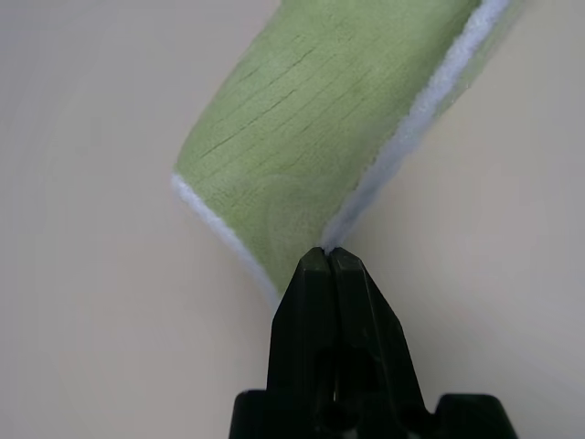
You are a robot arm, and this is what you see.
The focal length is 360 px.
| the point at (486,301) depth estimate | 19.8 centimetres. |
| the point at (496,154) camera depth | 20.4 centimetres. |
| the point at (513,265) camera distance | 19.6 centimetres. |
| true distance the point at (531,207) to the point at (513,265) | 3.4 centimetres. |
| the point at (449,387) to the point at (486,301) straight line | 5.2 centimetres. |
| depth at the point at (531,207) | 19.6 centimetres. |
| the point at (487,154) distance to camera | 20.5 centimetres. |
